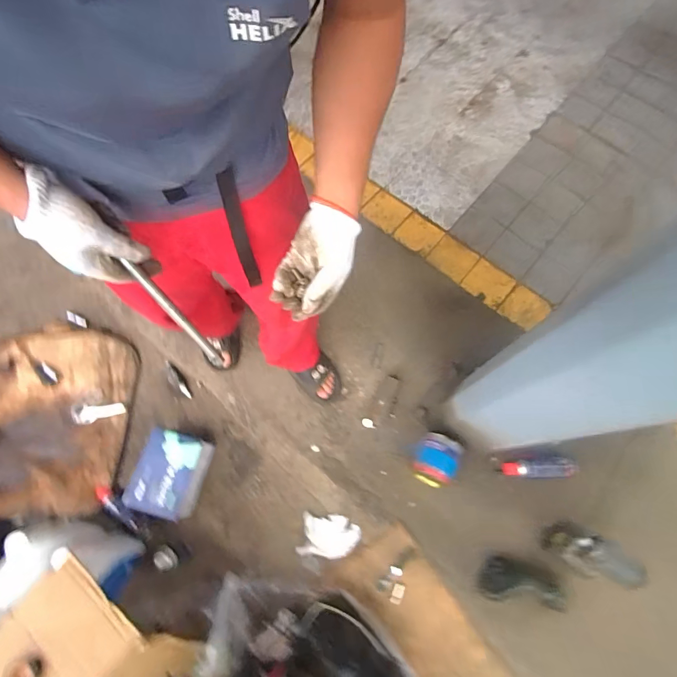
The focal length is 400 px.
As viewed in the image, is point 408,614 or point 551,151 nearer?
point 408,614

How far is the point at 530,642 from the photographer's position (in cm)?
103.2

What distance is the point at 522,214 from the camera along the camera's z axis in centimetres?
148.3

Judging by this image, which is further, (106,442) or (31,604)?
(106,442)

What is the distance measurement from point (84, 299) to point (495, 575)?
153.4cm

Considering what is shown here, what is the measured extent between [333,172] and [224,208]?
0.575 ft

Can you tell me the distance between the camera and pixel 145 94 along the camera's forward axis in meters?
0.278

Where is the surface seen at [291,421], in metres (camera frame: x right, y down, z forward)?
(-0.143, 0.252, 1.211)

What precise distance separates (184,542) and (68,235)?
1003 mm

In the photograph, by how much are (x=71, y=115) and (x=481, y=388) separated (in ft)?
2.764

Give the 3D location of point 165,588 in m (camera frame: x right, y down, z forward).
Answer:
(-0.476, 0.685, 1.091)

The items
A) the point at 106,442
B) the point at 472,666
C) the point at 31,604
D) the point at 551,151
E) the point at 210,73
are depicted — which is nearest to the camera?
the point at 210,73

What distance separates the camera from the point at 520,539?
107.9 centimetres

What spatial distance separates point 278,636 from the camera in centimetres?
88.6

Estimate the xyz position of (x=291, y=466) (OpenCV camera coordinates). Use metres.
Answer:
(-0.141, 0.384, 1.195)

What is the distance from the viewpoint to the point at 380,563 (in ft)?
3.536

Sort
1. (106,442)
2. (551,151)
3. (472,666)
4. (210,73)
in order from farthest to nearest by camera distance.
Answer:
(551,151), (106,442), (472,666), (210,73)

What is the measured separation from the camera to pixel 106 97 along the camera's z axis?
0.271 m

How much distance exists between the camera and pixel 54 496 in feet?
3.759

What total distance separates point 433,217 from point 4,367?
1554mm

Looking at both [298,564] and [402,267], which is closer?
[298,564]

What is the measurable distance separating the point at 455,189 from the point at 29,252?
1595 millimetres

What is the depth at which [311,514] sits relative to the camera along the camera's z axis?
1149 millimetres
